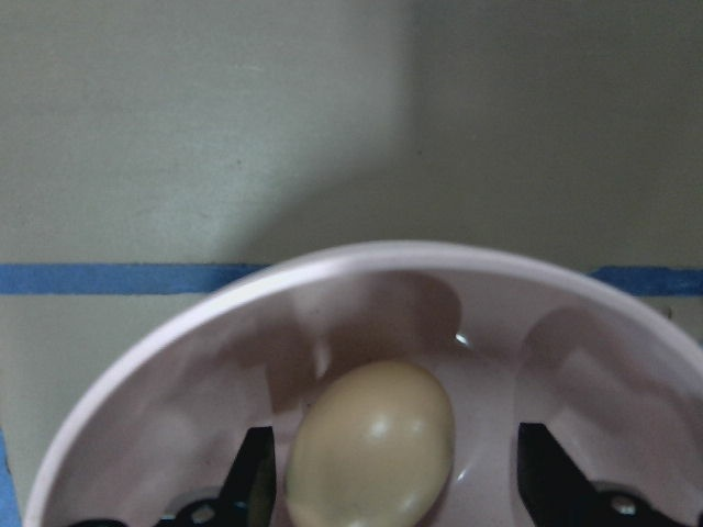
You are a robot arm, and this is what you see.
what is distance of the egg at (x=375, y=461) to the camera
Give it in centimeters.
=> 13.0 centimetres
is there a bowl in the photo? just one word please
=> yes
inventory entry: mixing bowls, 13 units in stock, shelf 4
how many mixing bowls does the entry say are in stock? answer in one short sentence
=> there are 13 units in stock.
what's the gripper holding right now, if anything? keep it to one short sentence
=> it isn't holding anything, its jaws are open.
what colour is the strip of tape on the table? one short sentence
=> the tape is blue.
